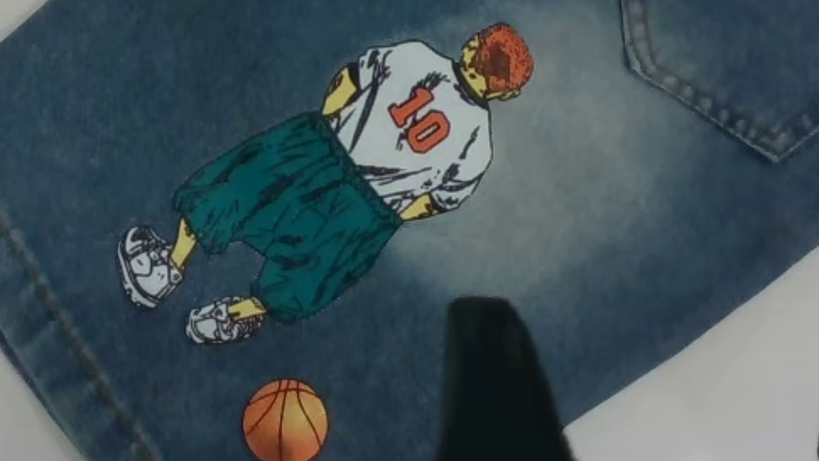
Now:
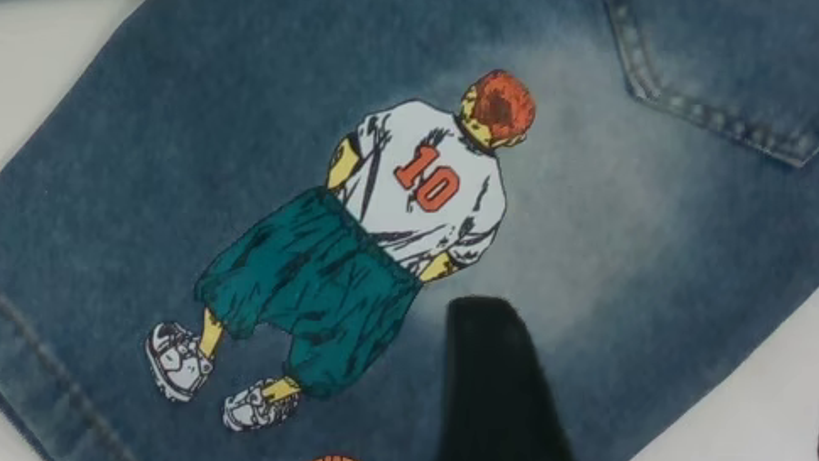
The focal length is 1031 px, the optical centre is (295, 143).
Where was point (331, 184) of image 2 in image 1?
[326, 111]
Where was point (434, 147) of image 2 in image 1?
[430, 90]
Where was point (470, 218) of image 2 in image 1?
[455, 165]
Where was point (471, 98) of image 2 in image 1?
[473, 47]
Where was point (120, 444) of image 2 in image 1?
[80, 341]
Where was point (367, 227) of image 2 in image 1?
[355, 158]
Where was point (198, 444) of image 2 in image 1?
[158, 351]
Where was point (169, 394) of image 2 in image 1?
[135, 298]
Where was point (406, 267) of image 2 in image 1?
[388, 203]
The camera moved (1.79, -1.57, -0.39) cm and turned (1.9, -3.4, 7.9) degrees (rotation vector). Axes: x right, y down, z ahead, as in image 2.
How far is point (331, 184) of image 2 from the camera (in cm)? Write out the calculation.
Same point in image 1: (326, 111)
Lens distortion: small
With the camera's turn undone = (326, 111) rotated by (-1.9, 3.4, -7.9) degrees = (385, 137)
Parallax in x = 385 − 331 = 54 px
Pixels from centre = 385 − 295 = 90 px
Depth = (focal length × move right − pixels from centre × move ahead) ÷ parallax = (1031 × 1.79 − 90 × (-0.39)) ÷ 54 = (1845.49 − (-35.1)) ÷ 54 = 1880.59 ÷ 54 = 34.8 cm
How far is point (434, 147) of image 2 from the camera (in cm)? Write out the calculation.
Same point in image 1: (430, 90)
Lens distortion: small
With the camera's turn undone = (430, 90) rotated by (-1.9, 3.4, -7.9) degrees = (486, 101)
Parallax in x = 486 − 434 = 52 px
Pixels from centre = 486 − 295 = 191 px
Depth = (focal length × move right − pixels from centre × move ahead) ÷ parallax = (1031 × 1.79 − 191 × (-0.39)) ÷ 52 = (1845.49 − (-74.49)) ÷ 52 = 1919.98 ÷ 52 = 36.9 cm
